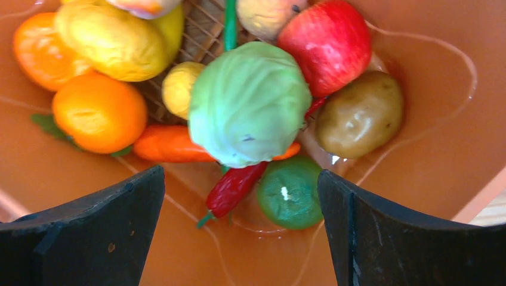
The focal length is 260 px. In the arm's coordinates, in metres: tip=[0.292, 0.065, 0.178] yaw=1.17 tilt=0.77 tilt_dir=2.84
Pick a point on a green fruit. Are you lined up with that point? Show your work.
Green fruit: pixel (287, 195)
Where the gripper would land, going straight down: (248, 160)
Error right in the image ≈ 0.030 m
Error up in the image ≈ -0.040 m
Image right, in the arm's axes = (cos(yaw), sin(yaw)) = (cos(1.17), sin(1.17)) = (0.390, 0.921)
Image up, in the arm's axes = (-sin(yaw), cos(yaw)) = (-0.921, 0.390)
Move = error right × image right + error up × image up = 0.030 × (0.390, 0.921) + (-0.040) × (-0.921, 0.390) = (0.049, 0.012) m
Goal = tip + move = (0.292, 0.065) + (0.049, 0.012) = (0.341, 0.077) m
Distance to move = √(0.049² + 0.012²) = 0.050 m
Lined up (within 0.02 m)? 0.050 ≥ 0.02, so no
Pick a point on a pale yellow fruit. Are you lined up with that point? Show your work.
Pale yellow fruit: pixel (179, 80)
Where the gripper would land, going straight down: (248, 160)
Error right in the image ≈ -0.068 m
Error up in the image ≈ 0.065 m
Image right, in the arm's axes = (cos(yaw), sin(yaw)) = (cos(1.17), sin(1.17)) = (0.390, 0.921)
Image up, in the arm's axes = (-sin(yaw), cos(yaw)) = (-0.921, 0.390)
Move = error right × image right + error up × image up = -0.068 × (0.390, 0.921) + 0.065 × (-0.921, 0.390) = (-0.086, -0.037) m
Goal = tip + move = (0.292, 0.065) + (-0.086, -0.037) = (0.206, 0.028) m
Distance to move = √((-0.086)² + (-0.037)²) = 0.094 m
Lined up (within 0.02 m)? 0.094 ≥ 0.02, so no
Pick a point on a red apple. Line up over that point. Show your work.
Red apple: pixel (324, 37)
Where the gripper would land, going straight down: (248, 160)
Error right in the image ≈ 0.056 m
Error up in the image ≈ 0.091 m
Image right, in the arm's axes = (cos(yaw), sin(yaw)) = (cos(1.17), sin(1.17)) = (0.390, 0.921)
Image up, in the arm's axes = (-sin(yaw), cos(yaw)) = (-0.921, 0.390)
Move = error right × image right + error up × image up = 0.056 × (0.390, 0.921) + 0.091 × (-0.921, 0.390) = (-0.062, 0.087) m
Goal = tip + move = (0.292, 0.065) + (-0.062, 0.087) = (0.230, 0.152) m
Distance to move = √((-0.062)² + 0.087²) = 0.107 m
Lined up before moving (within 0.02 m)? 0.107 ≥ 0.02, so no
